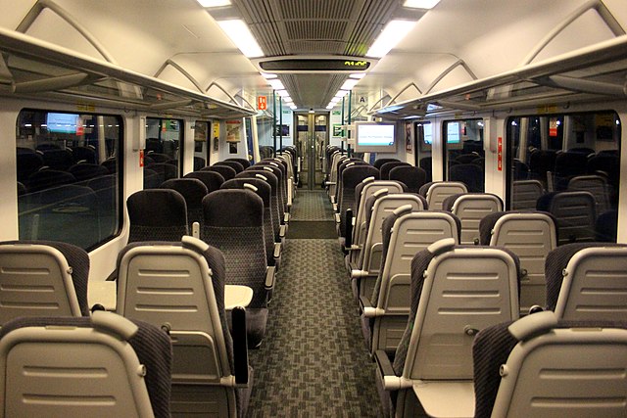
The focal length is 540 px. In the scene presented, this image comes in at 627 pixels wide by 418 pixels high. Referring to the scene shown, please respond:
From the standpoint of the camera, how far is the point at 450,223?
12.3 feet

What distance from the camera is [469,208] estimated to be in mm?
5102

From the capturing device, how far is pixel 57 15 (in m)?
4.00

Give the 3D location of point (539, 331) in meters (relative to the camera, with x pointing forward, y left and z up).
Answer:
(1.53, -0.64, -0.35)

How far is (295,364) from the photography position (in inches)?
183

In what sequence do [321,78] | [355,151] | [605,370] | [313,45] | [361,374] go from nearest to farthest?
1. [605,370]
2. [361,374]
3. [313,45]
4. [321,78]
5. [355,151]

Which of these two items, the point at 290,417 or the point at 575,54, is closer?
the point at 575,54

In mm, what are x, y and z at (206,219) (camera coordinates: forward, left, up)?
(4762, 948, -95)

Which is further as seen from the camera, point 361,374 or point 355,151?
point 355,151

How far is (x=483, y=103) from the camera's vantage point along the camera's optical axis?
20.0ft

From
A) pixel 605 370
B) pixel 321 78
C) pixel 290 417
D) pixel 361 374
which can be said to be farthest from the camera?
pixel 321 78

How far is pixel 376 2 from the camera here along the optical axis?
3.70 meters

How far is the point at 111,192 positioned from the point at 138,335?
5348 millimetres

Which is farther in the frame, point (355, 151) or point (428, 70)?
point (355, 151)

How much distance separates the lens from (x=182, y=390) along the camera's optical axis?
114 inches

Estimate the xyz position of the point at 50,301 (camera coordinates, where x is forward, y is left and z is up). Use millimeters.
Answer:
(2697, 1316, -461)

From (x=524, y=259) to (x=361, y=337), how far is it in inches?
78.3

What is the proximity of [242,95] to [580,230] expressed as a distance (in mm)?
10190

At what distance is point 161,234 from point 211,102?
2760 millimetres

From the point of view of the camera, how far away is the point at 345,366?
15.2 feet

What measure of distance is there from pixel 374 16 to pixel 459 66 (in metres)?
3.50

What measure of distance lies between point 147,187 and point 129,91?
10.2 ft

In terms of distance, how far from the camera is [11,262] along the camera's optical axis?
2.65 m
